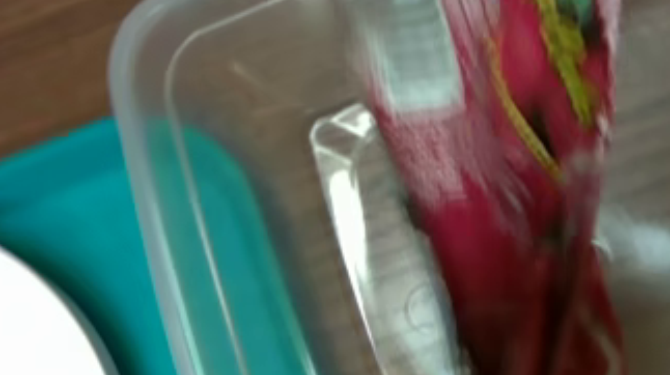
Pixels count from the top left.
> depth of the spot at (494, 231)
11.0 cm
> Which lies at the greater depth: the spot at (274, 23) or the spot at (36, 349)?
the spot at (36, 349)
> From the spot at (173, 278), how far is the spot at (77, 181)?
13.1 cm
